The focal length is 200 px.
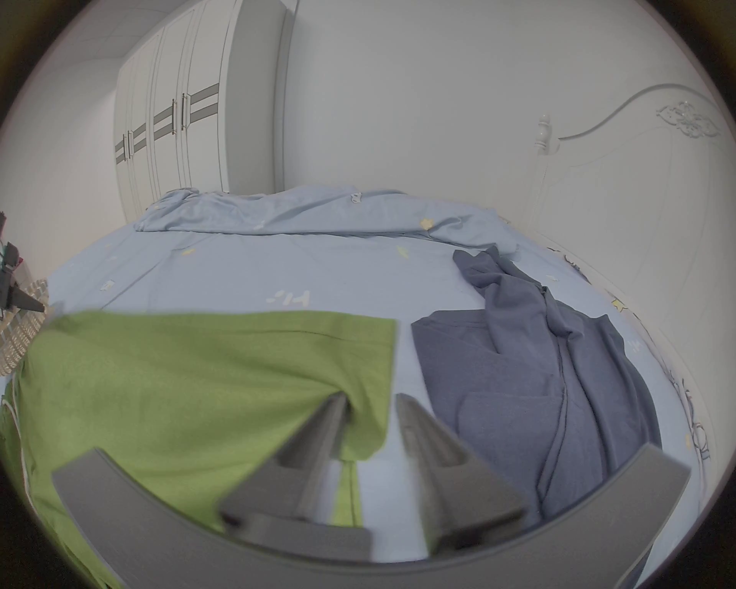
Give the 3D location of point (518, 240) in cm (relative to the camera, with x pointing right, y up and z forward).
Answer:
(49.6, 18.0, 54.7)

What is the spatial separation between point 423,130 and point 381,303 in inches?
53.35

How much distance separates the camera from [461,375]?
0.483 feet

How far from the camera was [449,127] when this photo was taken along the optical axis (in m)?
0.974

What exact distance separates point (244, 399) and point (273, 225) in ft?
1.308

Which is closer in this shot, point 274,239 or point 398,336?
point 398,336

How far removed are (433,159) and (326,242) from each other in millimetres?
1182

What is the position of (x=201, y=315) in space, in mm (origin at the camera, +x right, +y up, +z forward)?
(-172, -21, 169)

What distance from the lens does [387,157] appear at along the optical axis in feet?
3.745

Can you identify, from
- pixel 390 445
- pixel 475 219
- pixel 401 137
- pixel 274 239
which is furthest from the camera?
pixel 401 137

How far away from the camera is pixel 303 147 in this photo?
1153mm

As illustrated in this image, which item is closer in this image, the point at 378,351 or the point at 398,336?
the point at 378,351

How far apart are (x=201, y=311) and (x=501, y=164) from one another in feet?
5.151

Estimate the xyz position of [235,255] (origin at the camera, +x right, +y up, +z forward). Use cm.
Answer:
(-23.4, 6.9, 30.9)

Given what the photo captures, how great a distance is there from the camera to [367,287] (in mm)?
260

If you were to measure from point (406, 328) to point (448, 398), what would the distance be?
84mm

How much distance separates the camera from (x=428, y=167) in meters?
1.142

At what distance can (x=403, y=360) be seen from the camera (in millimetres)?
167

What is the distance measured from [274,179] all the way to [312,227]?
1.264 meters

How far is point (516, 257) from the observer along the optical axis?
0.412m

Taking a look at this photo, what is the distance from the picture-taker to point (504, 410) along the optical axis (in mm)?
117

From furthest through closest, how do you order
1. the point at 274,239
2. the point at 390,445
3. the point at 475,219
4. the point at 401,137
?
the point at 401,137 > the point at 475,219 > the point at 274,239 > the point at 390,445
